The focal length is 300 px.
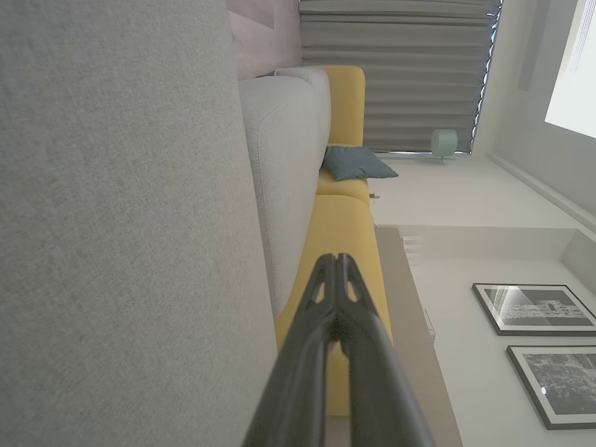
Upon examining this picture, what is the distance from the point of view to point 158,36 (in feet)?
0.736

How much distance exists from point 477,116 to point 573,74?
1.244 metres

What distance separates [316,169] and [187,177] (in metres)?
1.227

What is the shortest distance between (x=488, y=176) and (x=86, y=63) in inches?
136.76

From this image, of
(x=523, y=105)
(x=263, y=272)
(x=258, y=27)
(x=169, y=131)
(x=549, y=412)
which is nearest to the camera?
(x=169, y=131)

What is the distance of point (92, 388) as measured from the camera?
166 millimetres

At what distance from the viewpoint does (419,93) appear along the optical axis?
3.441 meters

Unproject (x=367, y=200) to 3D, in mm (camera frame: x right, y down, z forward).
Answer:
(449, -146, 1926)

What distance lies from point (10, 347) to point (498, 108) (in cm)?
430.5

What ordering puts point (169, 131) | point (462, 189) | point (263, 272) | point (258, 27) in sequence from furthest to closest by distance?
1. point (462, 189)
2. point (258, 27)
3. point (263, 272)
4. point (169, 131)

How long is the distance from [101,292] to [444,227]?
7.119ft

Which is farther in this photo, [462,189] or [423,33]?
[423,33]

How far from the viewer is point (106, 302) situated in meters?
0.175

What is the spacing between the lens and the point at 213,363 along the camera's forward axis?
0.294m

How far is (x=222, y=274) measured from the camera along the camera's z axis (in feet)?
1.030

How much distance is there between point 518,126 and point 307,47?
245.9 cm

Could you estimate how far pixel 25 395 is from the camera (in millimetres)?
134

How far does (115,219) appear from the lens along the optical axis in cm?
18.2

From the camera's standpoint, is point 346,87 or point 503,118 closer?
point 346,87

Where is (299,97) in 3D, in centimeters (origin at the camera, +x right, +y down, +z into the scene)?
(0.8, -44.8, 110.1)

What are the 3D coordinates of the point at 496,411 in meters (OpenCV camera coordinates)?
(0.835, 0.797, 1.136)

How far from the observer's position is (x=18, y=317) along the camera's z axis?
132 millimetres

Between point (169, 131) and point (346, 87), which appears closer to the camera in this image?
point (169, 131)
